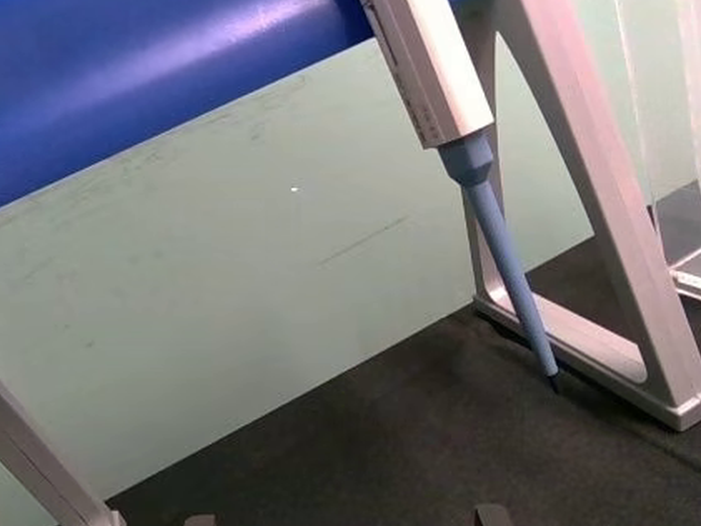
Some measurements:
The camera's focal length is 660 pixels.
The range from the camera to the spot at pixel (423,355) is 16.8 inches.
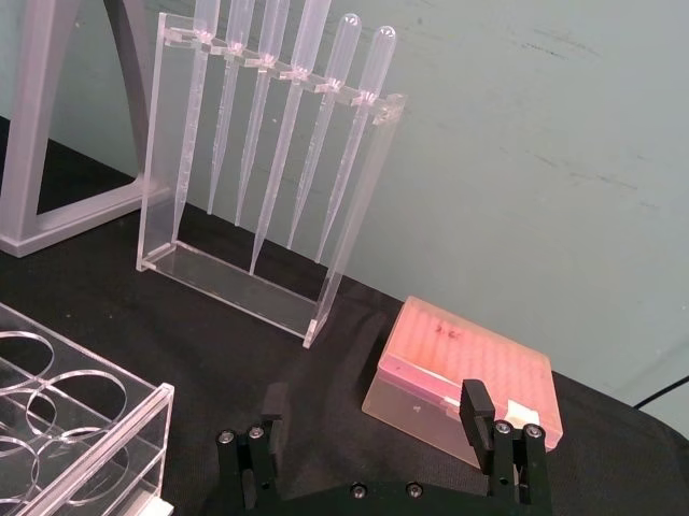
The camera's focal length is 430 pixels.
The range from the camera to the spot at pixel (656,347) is 25.3 inches.
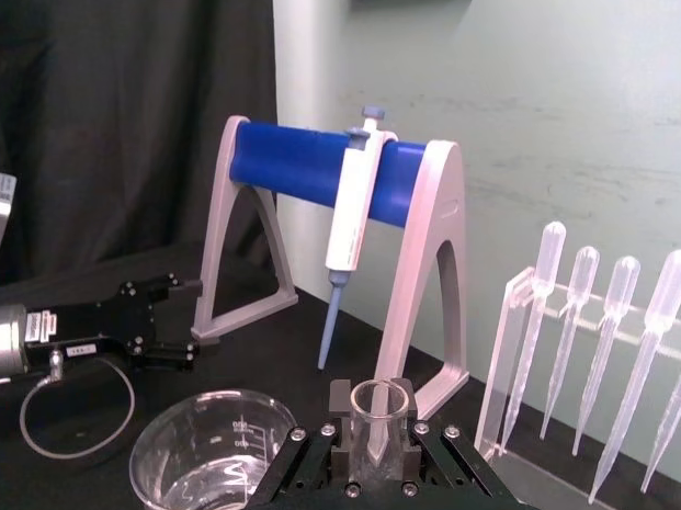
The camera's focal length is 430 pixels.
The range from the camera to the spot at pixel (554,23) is 24.4 inches.
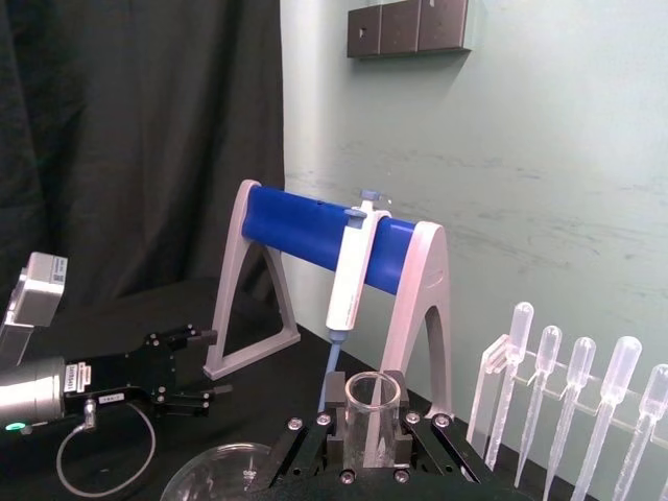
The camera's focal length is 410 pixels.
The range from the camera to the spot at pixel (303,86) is 38.4 inches.
